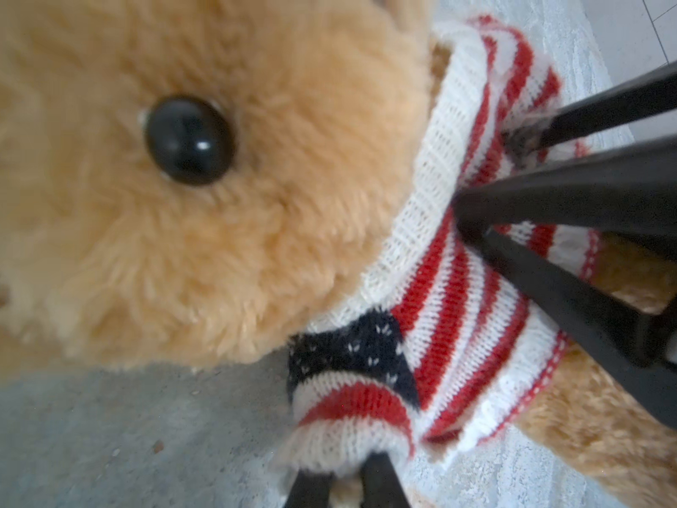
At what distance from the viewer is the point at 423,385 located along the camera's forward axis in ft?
0.286

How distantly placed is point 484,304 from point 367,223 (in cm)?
5.8

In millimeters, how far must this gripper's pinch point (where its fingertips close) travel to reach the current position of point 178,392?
65

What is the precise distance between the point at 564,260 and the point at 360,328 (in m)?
0.080

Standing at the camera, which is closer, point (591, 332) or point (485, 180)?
point (591, 332)

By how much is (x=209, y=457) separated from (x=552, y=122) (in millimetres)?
170

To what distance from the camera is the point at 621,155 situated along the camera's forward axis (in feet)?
0.203

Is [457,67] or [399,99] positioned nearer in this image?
[399,99]

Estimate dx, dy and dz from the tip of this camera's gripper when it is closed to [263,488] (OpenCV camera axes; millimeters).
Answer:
(-31, 32, 19)

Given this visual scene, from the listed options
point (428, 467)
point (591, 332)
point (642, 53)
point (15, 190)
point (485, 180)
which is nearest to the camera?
point (15, 190)

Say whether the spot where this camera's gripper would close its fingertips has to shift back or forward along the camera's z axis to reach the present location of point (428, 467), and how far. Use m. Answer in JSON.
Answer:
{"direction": "forward", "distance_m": 0.051}

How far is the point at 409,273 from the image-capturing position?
0.262 feet

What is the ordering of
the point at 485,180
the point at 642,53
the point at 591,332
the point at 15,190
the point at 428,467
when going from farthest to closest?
the point at 642,53
the point at 428,467
the point at 485,180
the point at 591,332
the point at 15,190

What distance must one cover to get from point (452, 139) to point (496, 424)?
9.7 centimetres

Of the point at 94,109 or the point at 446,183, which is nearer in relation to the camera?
the point at 94,109

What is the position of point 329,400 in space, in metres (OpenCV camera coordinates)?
(-0.002, 0.038, 0.076)

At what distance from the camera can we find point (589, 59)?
0.395 m

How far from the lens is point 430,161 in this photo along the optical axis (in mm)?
79

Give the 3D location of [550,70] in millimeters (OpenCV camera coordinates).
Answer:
(82, -66, 111)

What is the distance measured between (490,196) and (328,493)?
84 millimetres

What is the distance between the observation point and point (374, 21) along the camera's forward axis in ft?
0.186

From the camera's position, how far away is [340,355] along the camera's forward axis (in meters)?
0.080

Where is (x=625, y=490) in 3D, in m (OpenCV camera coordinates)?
(0.108, 0.083, 0.099)

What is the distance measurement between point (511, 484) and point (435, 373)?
0.144m

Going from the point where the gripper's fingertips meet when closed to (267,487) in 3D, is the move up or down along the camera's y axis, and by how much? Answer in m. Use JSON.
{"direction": "down", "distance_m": 0.032}

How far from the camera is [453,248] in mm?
90

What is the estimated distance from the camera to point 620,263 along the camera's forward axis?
98mm
